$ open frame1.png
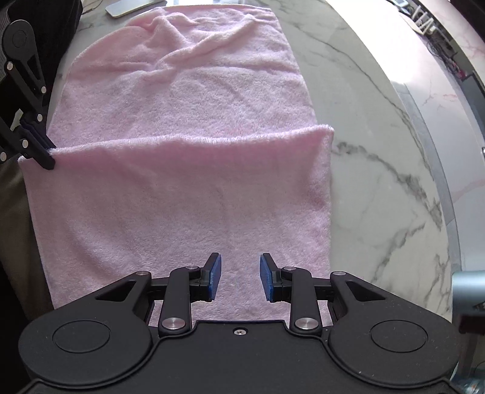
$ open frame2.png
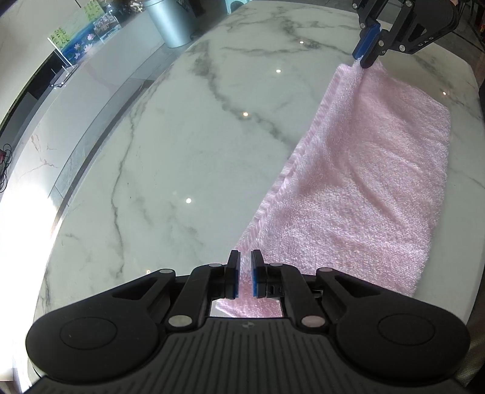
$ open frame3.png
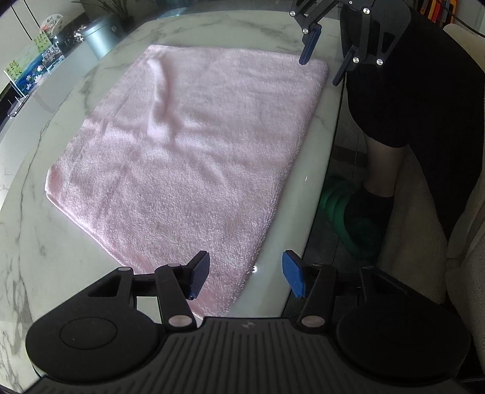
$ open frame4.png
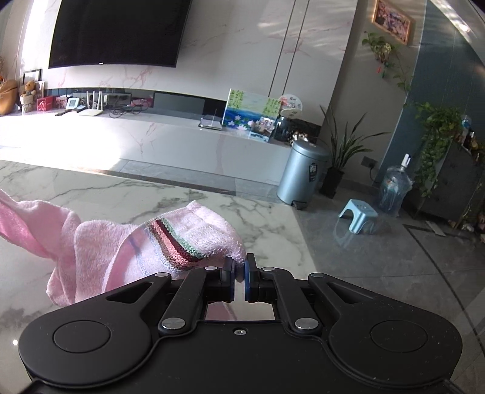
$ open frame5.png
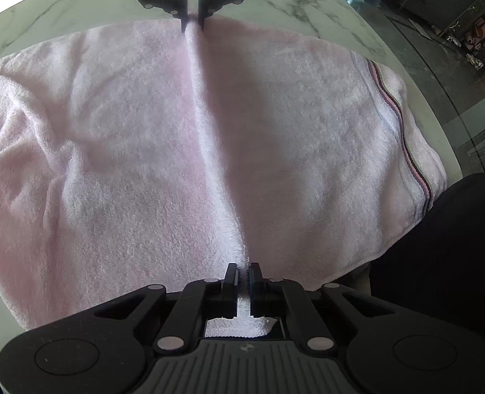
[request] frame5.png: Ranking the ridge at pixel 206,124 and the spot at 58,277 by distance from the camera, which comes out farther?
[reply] The ridge at pixel 206,124.
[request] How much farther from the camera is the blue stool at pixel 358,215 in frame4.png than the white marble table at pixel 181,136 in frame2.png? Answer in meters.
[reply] 1.066 metres.
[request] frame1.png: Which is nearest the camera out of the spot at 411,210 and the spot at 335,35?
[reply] The spot at 411,210.
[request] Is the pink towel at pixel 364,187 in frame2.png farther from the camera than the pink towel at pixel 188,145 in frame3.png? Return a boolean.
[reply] False
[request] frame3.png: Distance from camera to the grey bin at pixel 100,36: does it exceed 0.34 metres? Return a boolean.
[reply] True
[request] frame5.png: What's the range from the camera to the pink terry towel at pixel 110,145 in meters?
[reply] 0.185 metres.
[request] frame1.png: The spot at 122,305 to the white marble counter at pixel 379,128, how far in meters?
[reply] 0.390 metres.
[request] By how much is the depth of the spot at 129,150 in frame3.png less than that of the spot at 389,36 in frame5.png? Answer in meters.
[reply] 1.076 metres.
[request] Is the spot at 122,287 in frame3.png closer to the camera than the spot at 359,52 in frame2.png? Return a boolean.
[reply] True
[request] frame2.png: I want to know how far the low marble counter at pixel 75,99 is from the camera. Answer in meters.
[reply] 0.865 metres.
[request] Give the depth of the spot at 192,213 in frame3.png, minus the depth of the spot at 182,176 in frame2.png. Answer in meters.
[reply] -0.068 metres.
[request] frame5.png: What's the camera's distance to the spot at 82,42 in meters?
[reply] 0.210 metres.
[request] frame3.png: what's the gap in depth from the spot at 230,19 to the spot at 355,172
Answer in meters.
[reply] 0.258 metres.
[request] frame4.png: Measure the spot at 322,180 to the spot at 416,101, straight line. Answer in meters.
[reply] 1.277 metres.
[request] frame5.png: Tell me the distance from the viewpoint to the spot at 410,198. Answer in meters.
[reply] 0.260 metres.
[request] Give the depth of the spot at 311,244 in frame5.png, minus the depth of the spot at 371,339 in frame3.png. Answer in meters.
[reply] 0.161 metres.
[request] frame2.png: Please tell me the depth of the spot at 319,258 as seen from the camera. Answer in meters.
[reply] 0.181 metres.
